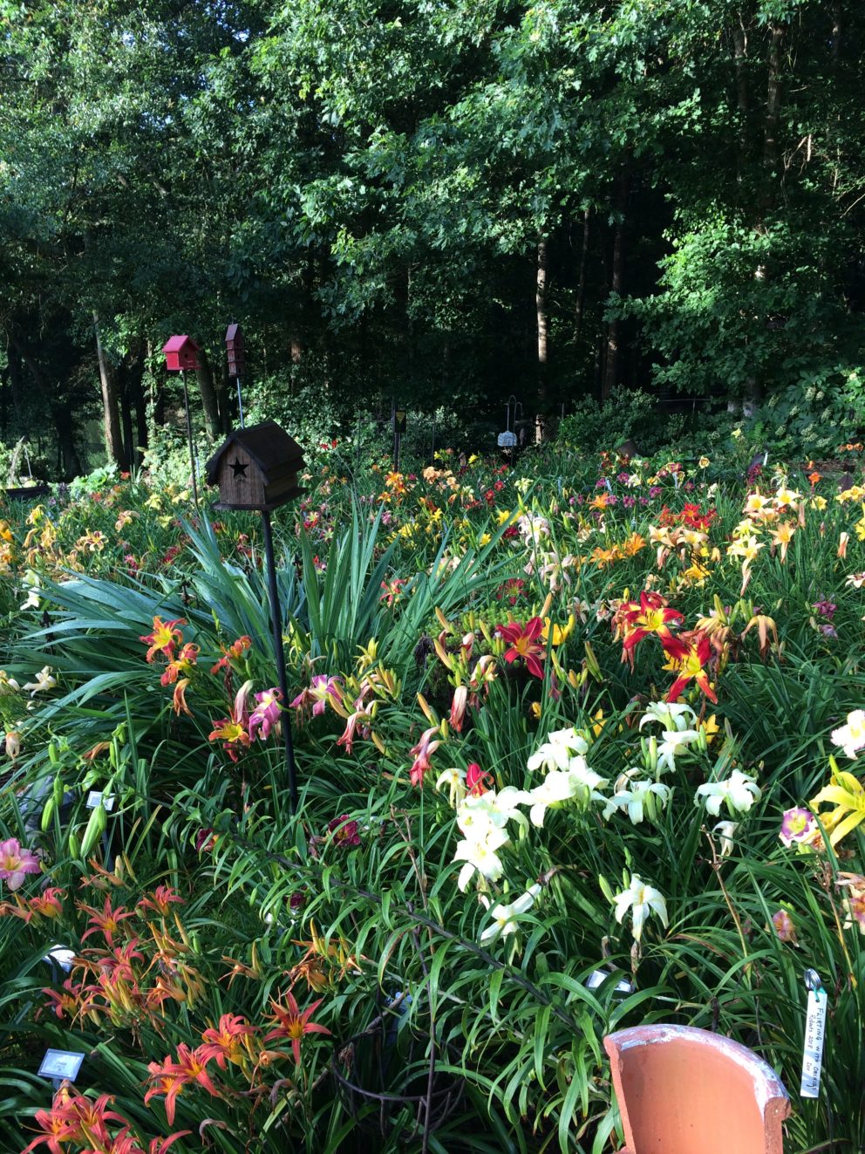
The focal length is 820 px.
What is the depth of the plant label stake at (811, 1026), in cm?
99.9
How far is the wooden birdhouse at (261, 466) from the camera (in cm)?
218.2
